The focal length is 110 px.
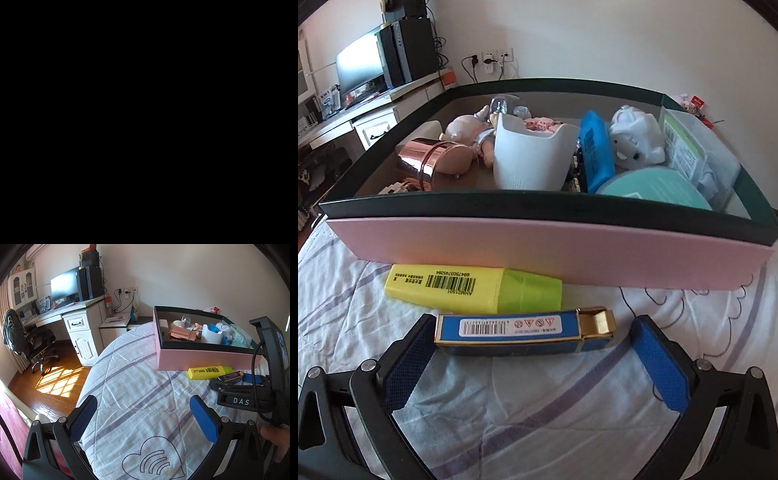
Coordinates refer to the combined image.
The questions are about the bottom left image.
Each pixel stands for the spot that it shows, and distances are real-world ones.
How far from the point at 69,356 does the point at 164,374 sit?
166.2 cm

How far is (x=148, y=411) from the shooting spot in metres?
0.138

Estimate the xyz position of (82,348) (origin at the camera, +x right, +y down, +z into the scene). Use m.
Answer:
(-0.633, -0.166, 1.061)

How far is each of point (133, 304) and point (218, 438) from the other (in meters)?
1.275

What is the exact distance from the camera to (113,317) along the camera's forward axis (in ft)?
3.908

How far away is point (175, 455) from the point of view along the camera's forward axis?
91mm

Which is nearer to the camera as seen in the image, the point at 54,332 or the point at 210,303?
the point at 210,303

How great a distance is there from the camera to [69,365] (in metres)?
1.253

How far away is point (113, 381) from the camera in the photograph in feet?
0.574

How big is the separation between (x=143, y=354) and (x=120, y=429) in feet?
0.494

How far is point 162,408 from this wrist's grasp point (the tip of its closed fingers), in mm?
39

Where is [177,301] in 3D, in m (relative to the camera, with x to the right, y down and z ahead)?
(0.419, -0.750, 1.160)

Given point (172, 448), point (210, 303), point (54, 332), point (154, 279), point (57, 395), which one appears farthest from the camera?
point (54, 332)

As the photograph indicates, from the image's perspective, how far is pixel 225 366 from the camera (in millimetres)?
183

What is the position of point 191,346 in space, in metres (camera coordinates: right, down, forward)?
(0.077, -0.027, 0.165)

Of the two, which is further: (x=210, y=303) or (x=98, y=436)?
(x=210, y=303)

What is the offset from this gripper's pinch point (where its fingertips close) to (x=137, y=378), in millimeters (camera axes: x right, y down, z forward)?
(-8, -11, 49)

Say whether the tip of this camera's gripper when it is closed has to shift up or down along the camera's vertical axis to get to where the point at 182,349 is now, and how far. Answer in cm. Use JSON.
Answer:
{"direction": "up", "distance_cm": 5.7}

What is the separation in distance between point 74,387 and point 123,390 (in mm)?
1119

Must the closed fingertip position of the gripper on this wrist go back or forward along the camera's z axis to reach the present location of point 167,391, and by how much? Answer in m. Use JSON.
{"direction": "forward", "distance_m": 0.031}

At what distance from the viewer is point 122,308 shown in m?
1.243

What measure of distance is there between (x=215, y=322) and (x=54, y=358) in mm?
1989

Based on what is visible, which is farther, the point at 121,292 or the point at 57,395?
the point at 121,292

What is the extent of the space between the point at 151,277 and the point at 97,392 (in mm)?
1334

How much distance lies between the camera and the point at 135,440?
10.8cm

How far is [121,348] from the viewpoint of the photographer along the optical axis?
24.3 centimetres

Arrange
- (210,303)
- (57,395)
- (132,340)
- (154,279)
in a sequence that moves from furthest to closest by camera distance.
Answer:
1. (210,303)
2. (154,279)
3. (57,395)
4. (132,340)
